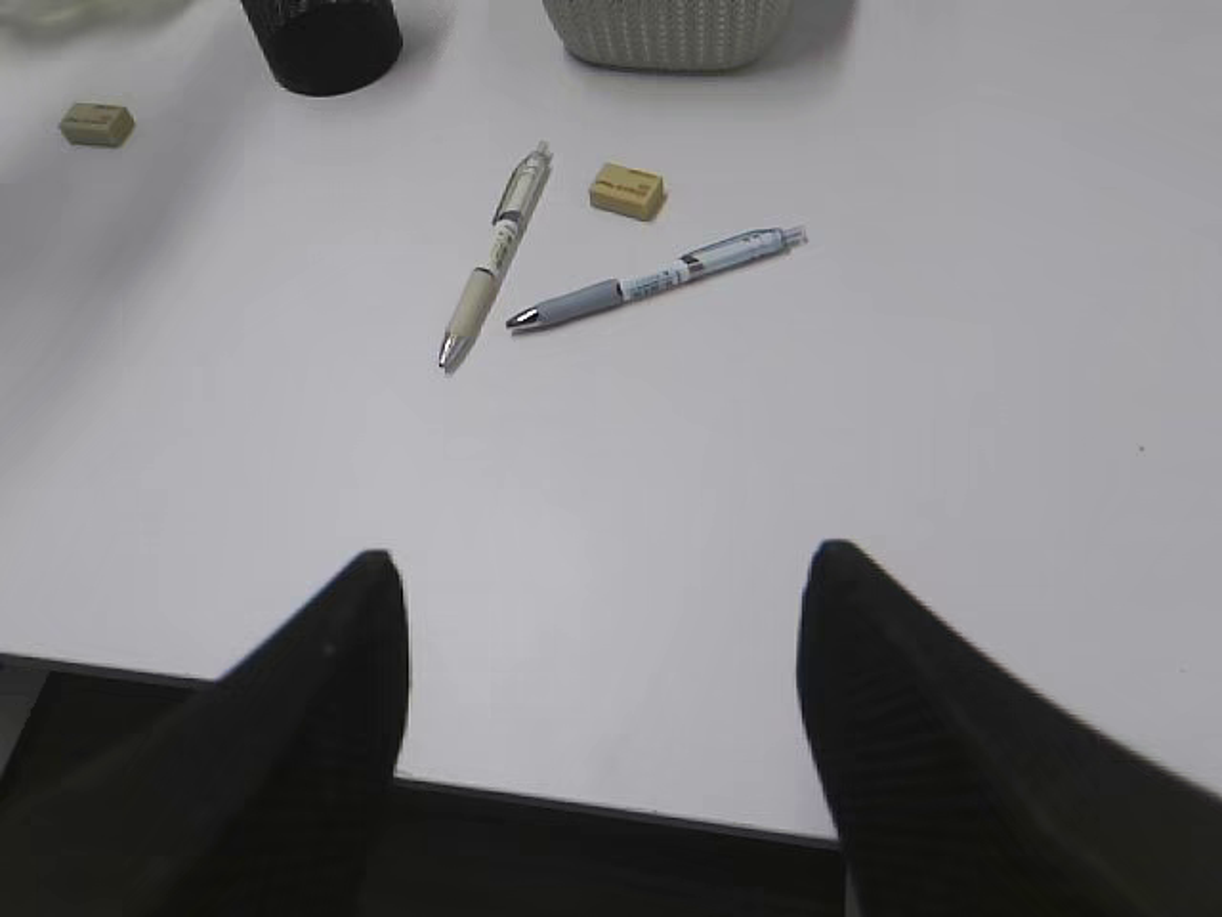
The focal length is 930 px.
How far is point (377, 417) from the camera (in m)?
0.403
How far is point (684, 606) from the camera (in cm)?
34.3
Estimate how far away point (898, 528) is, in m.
0.352
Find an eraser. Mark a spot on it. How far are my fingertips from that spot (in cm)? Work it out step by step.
Where the fingertips would meet: at (605, 618), depth: about 12.1 cm
Eraser: at (625, 188), depth: about 45.0 cm
Forward = object depth - fingertip depth = 45.0 - 12.1 = 32.9 cm
Right of the fingertips: about 0.6 cm
Down from the fingertips: about -13.8 cm
Distance = sqrt(forward^2 + right^2 + down^2) = sqrt(32.9^2 + 0.6^2 + (-13.8)^2) = 35.7 cm
